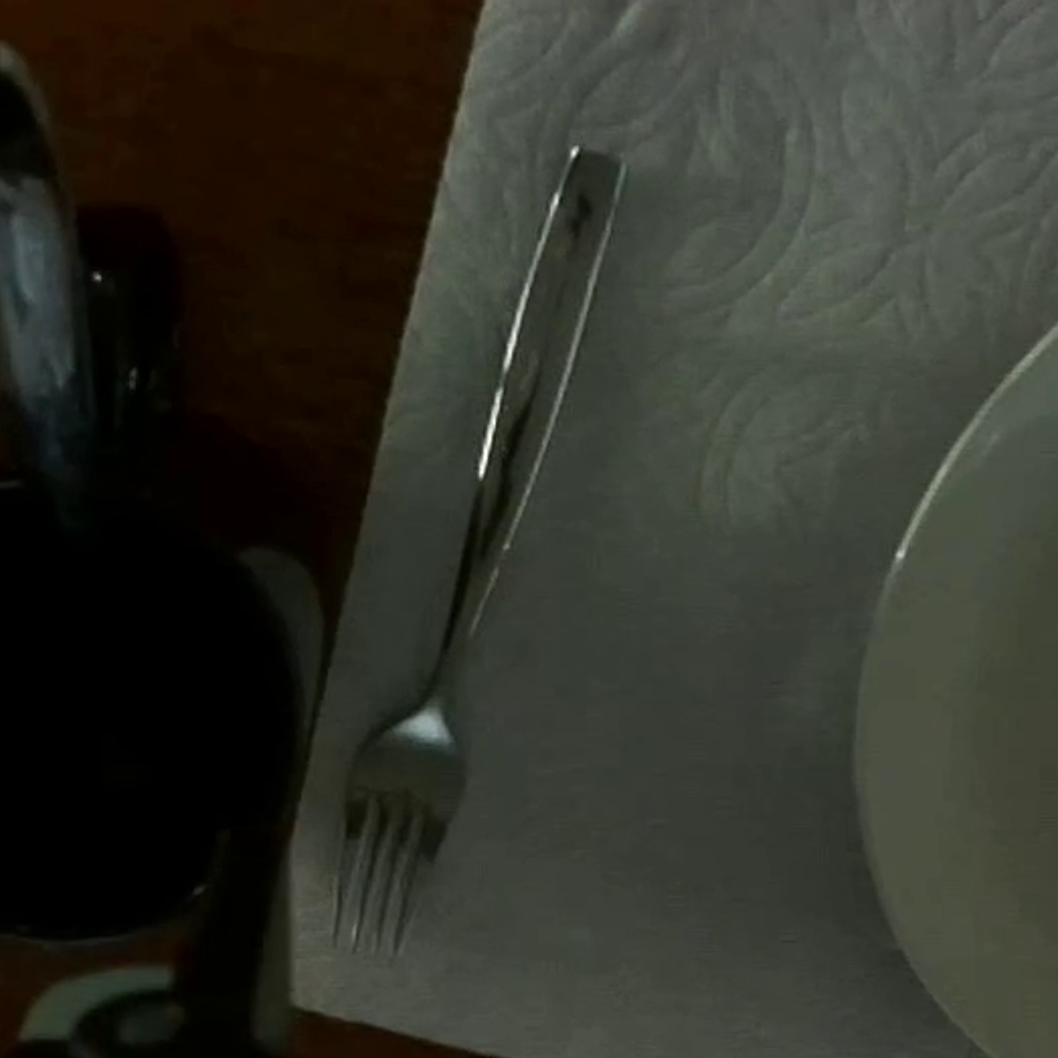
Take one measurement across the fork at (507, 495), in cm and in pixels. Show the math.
True size ~ 18.6 cm
Edges: (348, 947), (622, 171)
Size in the image = sqrt((622 - 348)**2 + (947 - 171)**2) = 823 px
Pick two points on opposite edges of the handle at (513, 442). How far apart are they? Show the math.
True size ~ 11.9 cm
Edges: (442, 693), (597, 152)
Size in the image = sqrt((597 - 442)**2 + (693 - 152)**2) = 563 px
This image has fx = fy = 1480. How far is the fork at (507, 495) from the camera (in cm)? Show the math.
Depth = focal length * true size / size in the image = 1480 * 18.6 / 823 = 33.4 cm
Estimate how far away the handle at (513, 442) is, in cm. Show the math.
Depth = focal length * true size / size in the image = 1480 * 11.9 / 563 = 31.3 cm
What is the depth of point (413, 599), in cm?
33.4
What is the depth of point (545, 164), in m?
0.305
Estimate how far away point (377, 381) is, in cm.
32.1
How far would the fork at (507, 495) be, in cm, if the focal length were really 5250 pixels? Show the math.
Depth = focal length * true size / size in the image = 5250 * 18.6 / 823 = 118.7 cm
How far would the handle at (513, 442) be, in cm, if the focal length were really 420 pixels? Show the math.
Depth = focal length * true size / size in the image = 420 * 11.9 / 563 = 8.9 cm
